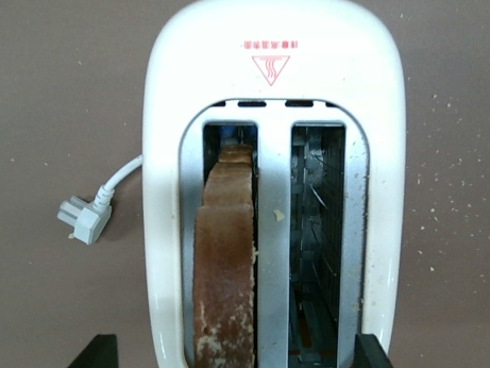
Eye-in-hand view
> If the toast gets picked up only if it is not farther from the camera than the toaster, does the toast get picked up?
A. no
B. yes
B
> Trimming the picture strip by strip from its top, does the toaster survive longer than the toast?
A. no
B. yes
A
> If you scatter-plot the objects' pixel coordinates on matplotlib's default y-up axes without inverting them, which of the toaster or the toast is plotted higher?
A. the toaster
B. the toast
B
